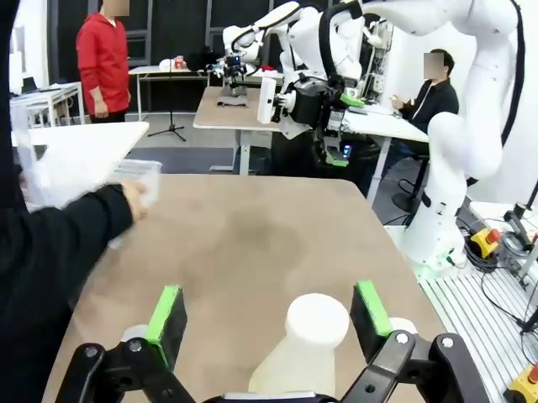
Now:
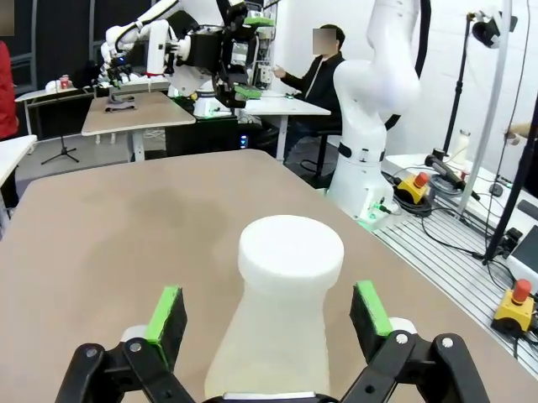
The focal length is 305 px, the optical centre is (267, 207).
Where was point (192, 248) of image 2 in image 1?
[269, 271]
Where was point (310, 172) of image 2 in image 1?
[406, 193]
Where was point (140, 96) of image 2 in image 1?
[253, 93]
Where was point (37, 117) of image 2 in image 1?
[148, 90]
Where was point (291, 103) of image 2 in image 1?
[396, 124]
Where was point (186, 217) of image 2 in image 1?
[271, 240]
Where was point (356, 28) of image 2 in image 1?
[469, 52]
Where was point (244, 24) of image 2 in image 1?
[341, 97]
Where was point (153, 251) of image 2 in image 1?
[238, 266]
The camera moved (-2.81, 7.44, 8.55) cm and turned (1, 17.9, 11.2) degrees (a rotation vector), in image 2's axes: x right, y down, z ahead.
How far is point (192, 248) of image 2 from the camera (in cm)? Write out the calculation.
In image 1: (269, 271)
Lens distortion: small
With the camera's turn undone = (269, 271) rotated by (-1, -17.9, -11.2) degrees = (185, 287)
Shift in y = 287 − 248 = 39 px
Pixels from centre = 287 − 207 = 80 px
Depth = (focal length × move down − pixels from centre × move ahead) ÷ shift = (305 × 7.44 − 80 × 8.55) ÷ 39 = (2269.2 − 684) ÷ 39 = 1585.2 ÷ 39 = 40.6 cm
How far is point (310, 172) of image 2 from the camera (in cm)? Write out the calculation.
In image 1: (406, 193)
Lens distortion: too large to triangulate
Estimated depth ≈ 284.1 cm
